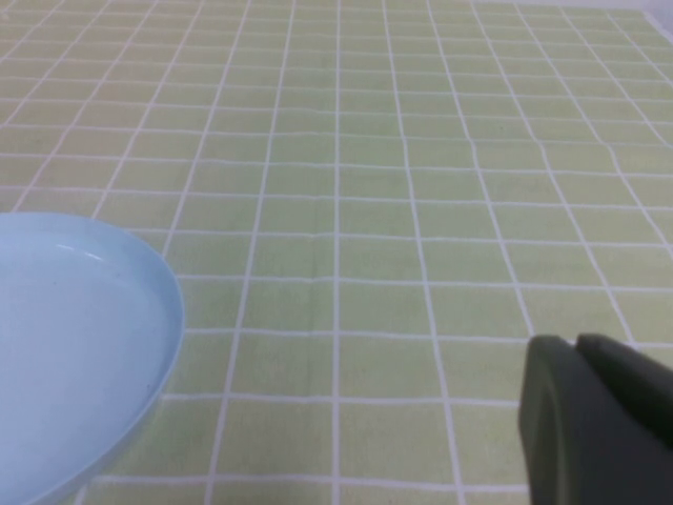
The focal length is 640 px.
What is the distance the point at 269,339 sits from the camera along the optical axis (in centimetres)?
34.7

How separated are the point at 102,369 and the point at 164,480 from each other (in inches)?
2.81

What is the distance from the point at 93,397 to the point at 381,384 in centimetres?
14.1

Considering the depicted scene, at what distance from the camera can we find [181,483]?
0.919 ft

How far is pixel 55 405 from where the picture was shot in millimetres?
305

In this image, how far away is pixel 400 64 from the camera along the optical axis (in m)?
0.651

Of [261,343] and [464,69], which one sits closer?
[261,343]

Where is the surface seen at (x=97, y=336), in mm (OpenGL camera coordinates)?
(-125, -37, -338)

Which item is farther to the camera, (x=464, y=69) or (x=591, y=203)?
(x=464, y=69)

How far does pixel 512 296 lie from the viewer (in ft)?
1.252

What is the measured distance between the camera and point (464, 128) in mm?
548

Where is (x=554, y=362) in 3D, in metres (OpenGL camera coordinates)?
(0.035, -0.015, -0.103)

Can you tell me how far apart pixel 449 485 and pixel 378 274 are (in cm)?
14.5

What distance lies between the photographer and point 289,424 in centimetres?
30.5

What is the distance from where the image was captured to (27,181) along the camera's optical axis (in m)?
0.455

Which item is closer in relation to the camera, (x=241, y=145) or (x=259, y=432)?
(x=259, y=432)

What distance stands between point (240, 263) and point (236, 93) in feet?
0.816
